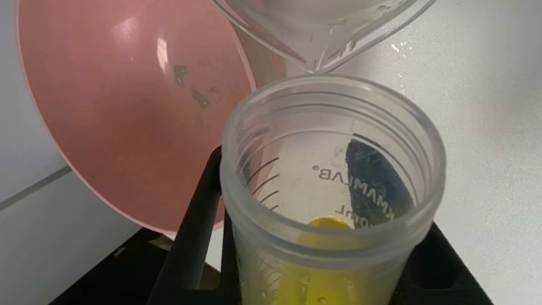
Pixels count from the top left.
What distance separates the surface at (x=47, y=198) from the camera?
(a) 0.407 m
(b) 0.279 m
a

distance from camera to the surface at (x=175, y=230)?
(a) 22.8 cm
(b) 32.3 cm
a

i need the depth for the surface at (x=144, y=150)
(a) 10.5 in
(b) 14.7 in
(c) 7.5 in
a

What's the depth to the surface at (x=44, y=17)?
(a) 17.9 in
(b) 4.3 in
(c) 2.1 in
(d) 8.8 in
d

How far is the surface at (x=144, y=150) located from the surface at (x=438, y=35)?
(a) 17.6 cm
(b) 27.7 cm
a

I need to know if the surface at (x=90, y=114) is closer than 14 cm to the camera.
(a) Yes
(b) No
b

